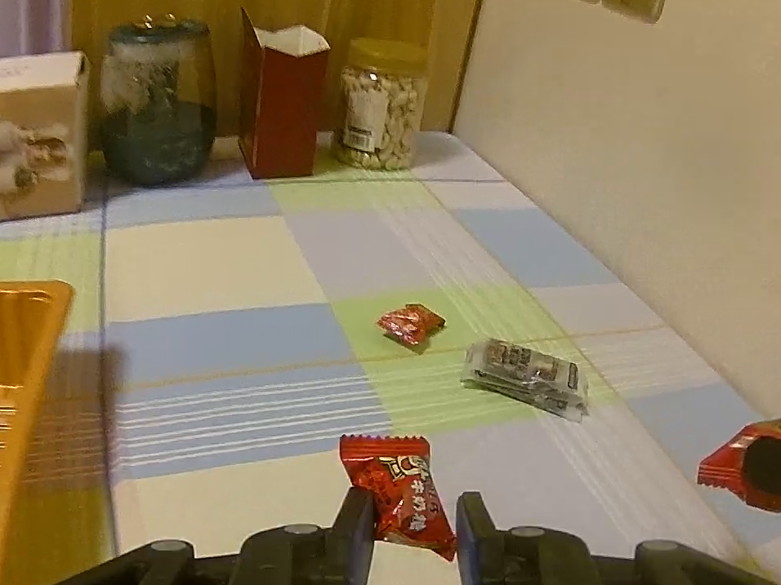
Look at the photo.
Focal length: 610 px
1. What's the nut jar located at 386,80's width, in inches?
About 3.6 in
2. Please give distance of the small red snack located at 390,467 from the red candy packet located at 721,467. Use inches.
About 5.1 in
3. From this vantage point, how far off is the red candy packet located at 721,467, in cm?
About 20.6 cm
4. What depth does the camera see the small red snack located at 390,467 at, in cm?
About 16.2 cm
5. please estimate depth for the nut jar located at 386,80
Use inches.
About 24.2 in
